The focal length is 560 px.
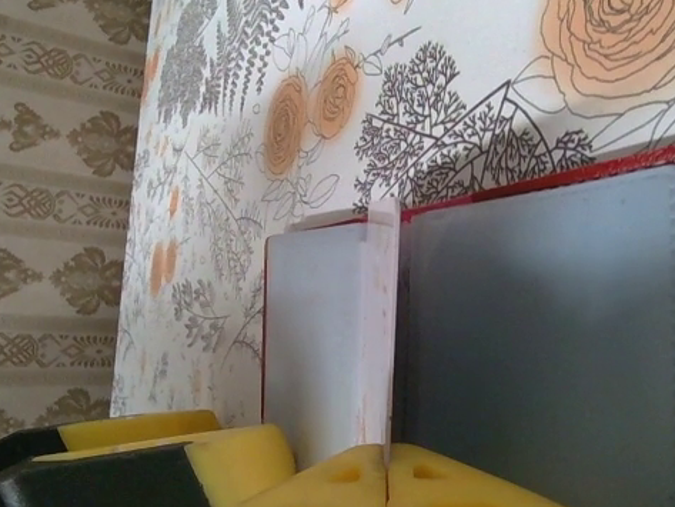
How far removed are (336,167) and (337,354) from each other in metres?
0.065

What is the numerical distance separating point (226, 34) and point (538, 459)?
0.918 ft

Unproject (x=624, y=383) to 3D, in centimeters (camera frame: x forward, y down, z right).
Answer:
(7.5, 1.8, 4.1)

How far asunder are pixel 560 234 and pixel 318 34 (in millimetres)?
140

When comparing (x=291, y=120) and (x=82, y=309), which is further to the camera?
(x=82, y=309)

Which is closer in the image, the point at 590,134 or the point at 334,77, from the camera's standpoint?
the point at 590,134

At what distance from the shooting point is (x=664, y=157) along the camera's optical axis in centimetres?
7.5

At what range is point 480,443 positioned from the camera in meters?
0.099

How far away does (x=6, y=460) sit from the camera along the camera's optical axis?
20.9 centimetres

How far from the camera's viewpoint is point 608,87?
3.60 inches

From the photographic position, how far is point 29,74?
0.565 meters

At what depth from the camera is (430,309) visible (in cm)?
11.3

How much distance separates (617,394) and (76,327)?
58.6 cm

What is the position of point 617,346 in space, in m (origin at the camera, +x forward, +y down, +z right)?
(0.077, 0.013, 0.040)

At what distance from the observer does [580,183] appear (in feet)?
0.279

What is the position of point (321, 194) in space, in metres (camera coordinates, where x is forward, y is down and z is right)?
(0.183, -0.019, -0.005)

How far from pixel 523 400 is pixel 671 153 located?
0.147 ft

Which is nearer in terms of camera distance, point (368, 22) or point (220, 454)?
point (220, 454)

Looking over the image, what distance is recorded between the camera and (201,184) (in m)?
0.314

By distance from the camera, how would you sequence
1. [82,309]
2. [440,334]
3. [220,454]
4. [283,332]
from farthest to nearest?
[82,309]
[283,332]
[220,454]
[440,334]

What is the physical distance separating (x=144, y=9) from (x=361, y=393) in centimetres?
61.1

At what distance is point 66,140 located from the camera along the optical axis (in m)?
0.578

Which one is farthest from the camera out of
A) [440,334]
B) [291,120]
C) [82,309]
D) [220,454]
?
[82,309]
